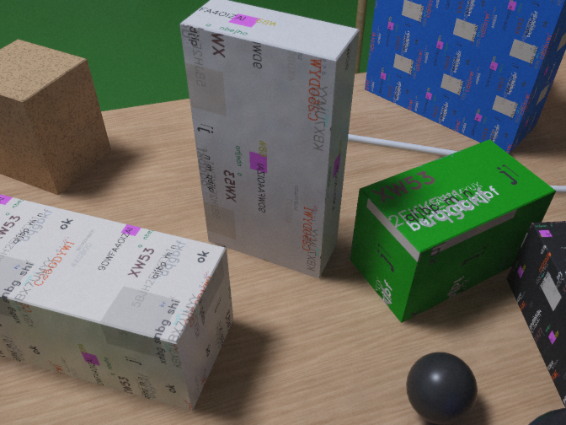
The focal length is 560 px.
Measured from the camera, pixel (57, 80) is 41.7 centimetres away.
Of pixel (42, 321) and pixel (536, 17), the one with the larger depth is pixel (536, 17).
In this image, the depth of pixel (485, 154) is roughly 38.3 centimetres.
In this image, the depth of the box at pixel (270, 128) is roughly 32.1 centimetres.
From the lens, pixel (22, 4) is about 236.1 centimetres away.
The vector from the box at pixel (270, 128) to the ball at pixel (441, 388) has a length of 17.2 centimetres.
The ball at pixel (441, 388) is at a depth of 29.5 centimetres.
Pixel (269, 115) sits 31.6 centimetres from the camera.
